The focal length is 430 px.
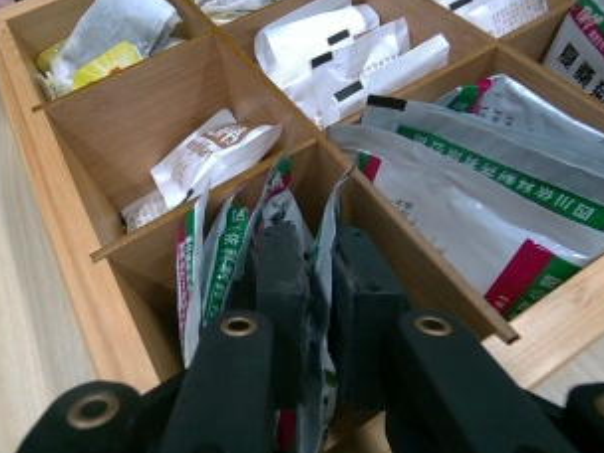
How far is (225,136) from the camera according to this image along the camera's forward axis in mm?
154

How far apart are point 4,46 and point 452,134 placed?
0.172m

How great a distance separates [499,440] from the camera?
0.049m

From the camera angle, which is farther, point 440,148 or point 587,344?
point 440,148

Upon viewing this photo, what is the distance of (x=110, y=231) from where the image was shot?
0.141 metres

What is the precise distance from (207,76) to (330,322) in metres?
0.124

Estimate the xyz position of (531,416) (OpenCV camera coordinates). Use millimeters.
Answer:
(27, 23, 53)

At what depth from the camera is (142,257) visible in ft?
0.382

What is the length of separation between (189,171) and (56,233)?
52mm

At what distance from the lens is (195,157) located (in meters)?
0.155

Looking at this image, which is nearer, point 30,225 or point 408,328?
point 408,328

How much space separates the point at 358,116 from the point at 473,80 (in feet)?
0.151

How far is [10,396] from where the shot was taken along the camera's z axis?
162 mm

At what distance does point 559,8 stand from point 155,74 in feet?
0.465

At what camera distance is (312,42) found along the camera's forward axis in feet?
0.564

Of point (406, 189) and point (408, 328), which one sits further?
point (406, 189)

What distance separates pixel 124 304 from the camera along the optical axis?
10.1cm

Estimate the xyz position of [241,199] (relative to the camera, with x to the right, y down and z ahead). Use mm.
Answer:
(-15, -7, 107)

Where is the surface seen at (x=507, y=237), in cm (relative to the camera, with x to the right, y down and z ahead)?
(5.2, 0.3, 11.4)

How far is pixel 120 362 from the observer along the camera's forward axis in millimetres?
94

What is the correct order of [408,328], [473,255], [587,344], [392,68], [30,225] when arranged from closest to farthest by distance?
[408,328], [587,344], [473,255], [392,68], [30,225]

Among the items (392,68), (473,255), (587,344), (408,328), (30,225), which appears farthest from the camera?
(30,225)

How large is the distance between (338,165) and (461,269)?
0.045 meters
